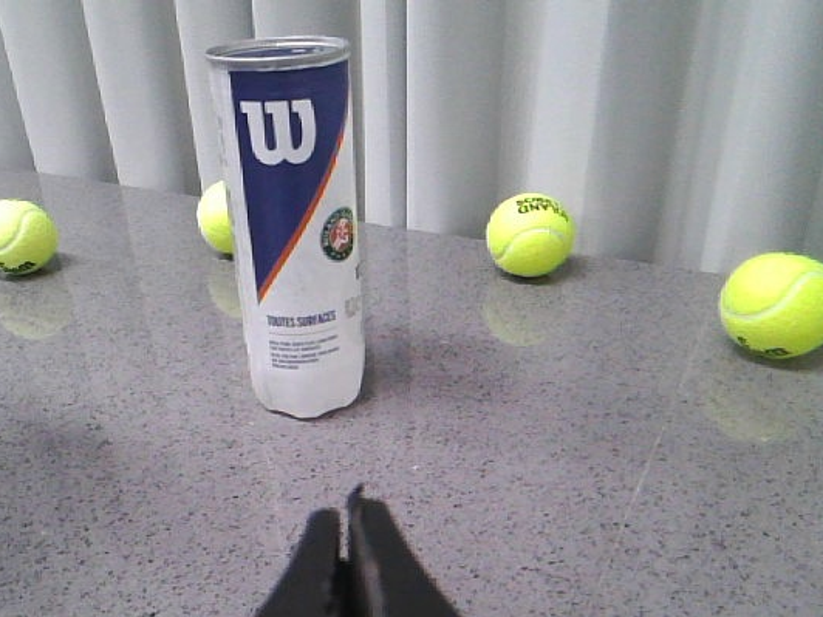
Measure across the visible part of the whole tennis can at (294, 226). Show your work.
Physical span ≈ 6.7 cm
Endpoints: (235, 230), (357, 223)
Span in pixels = sqrt((357 - 235)^2 + (230 - 223)^2) = 122 px
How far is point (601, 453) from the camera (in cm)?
42.4
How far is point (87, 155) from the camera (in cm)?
97.4
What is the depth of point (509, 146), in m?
0.69
